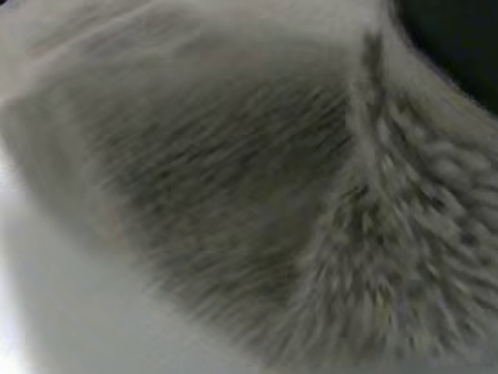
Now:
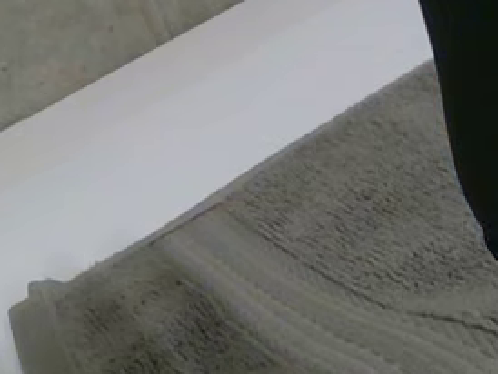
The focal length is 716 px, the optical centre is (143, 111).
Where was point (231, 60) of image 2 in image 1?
out of view
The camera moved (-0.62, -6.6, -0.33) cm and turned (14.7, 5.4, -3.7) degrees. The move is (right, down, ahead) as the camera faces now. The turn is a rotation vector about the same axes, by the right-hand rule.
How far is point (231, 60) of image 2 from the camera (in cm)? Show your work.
Match in image 1: out of view, so can't triangulate
Estimated depth ≈ 58.3 cm
